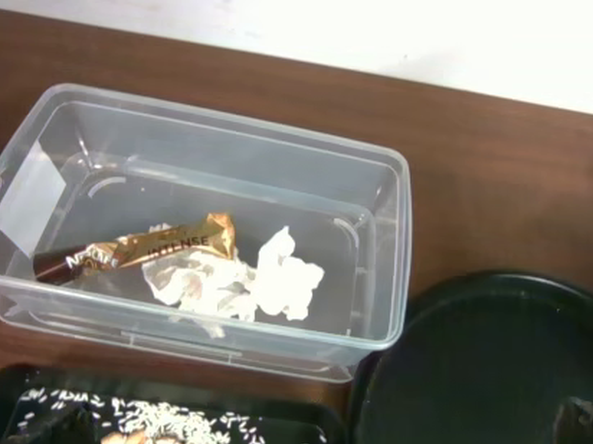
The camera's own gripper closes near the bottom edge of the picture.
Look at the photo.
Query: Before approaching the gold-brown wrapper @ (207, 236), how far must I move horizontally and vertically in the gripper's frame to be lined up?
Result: left 105mm; down 87mm
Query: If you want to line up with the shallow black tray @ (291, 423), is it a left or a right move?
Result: left
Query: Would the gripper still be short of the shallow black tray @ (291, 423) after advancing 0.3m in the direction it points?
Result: nope
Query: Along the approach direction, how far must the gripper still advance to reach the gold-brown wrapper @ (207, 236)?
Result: 300mm
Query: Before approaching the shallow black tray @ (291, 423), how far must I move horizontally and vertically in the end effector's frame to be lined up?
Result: left 32mm; down 225mm
